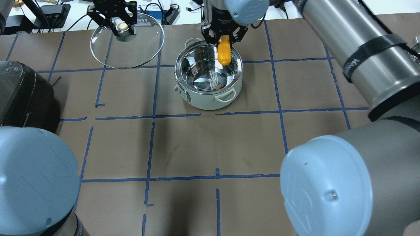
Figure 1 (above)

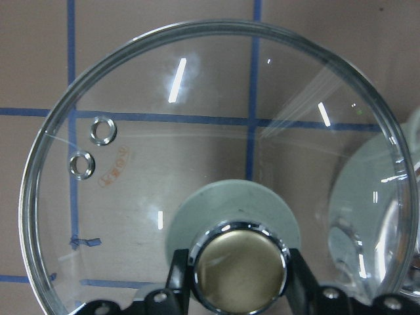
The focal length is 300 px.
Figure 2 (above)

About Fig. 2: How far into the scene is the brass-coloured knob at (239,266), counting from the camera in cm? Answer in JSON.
{"answer_cm": 14.0}
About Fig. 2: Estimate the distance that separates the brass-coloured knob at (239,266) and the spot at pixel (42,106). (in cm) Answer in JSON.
{"answer_cm": 36.9}
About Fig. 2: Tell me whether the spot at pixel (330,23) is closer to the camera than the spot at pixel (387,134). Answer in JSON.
{"answer": false}
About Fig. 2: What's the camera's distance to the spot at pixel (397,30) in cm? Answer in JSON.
{"answer_cm": 38.3}
